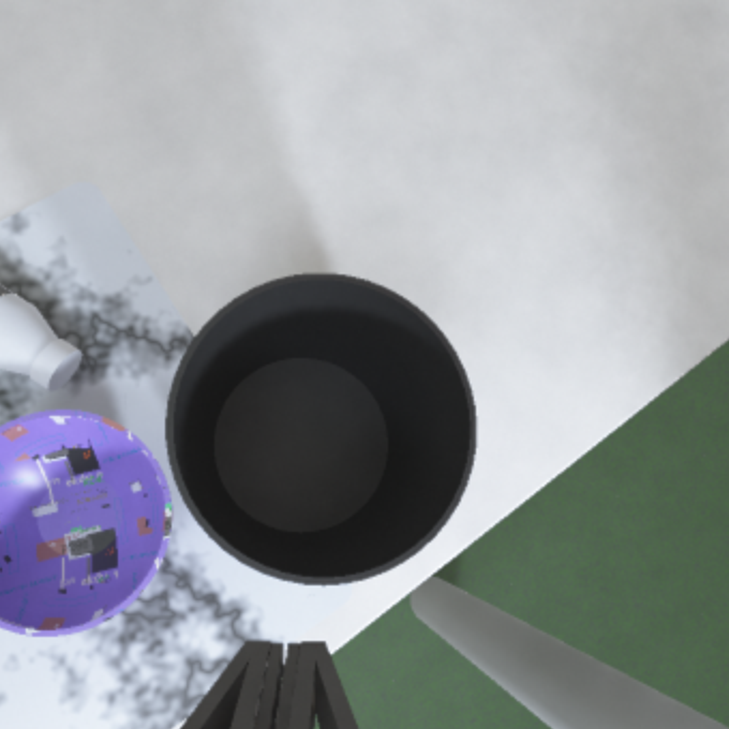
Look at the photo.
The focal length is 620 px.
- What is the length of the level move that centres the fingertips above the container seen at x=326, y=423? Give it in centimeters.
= 6.2
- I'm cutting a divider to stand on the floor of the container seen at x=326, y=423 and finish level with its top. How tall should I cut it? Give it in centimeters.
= 13.9
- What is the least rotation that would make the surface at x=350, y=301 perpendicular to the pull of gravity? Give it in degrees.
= 88
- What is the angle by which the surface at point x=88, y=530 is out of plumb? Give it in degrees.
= 90
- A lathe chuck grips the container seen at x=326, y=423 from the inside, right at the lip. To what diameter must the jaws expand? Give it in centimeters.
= 13.1
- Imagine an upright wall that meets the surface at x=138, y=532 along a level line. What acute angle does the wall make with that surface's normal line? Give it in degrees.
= 42
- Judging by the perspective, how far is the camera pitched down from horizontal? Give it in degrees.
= 75
